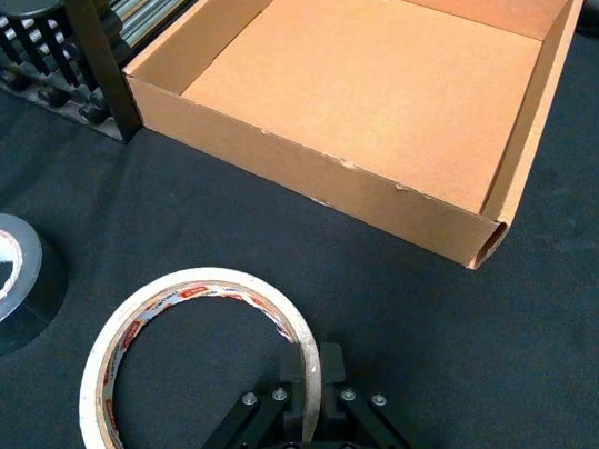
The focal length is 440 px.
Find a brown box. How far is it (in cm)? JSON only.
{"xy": [379, 81], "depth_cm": 27.6}
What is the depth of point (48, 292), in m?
0.19
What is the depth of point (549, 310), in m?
0.19
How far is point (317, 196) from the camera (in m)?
0.22
